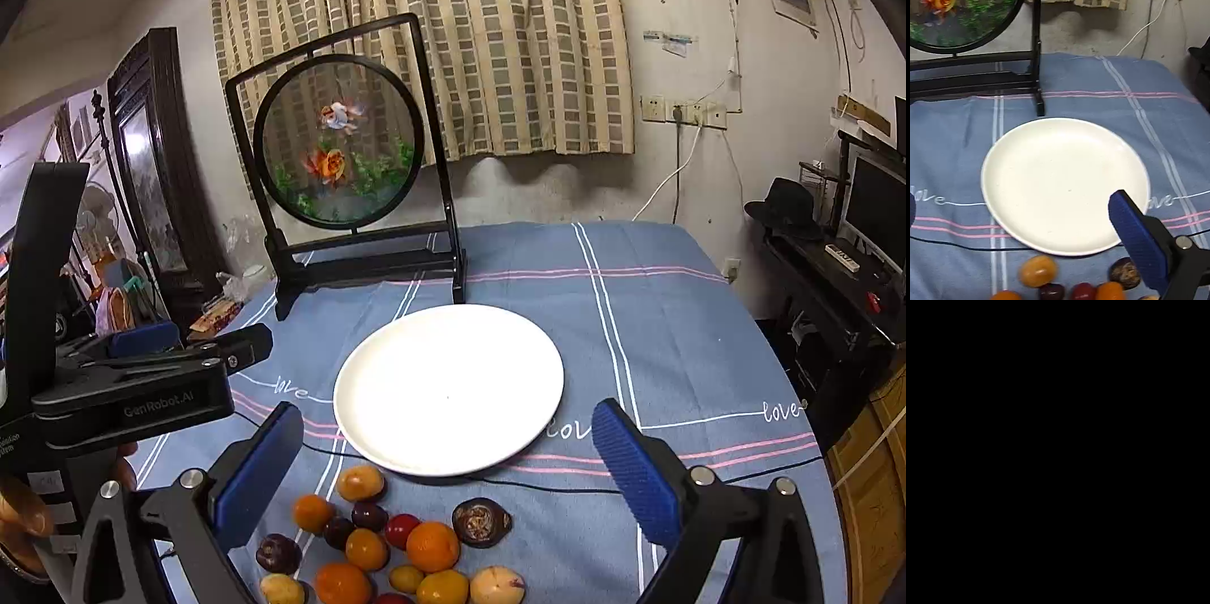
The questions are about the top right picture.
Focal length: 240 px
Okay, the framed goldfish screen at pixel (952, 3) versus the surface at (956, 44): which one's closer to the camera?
the framed goldfish screen at pixel (952, 3)
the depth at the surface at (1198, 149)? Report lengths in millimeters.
454 mm
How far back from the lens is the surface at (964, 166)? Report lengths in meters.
0.376 m
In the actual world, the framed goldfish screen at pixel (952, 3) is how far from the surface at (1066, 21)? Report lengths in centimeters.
79.9 cm
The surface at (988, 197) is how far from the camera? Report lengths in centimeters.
31.0 cm
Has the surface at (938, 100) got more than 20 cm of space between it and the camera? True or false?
true
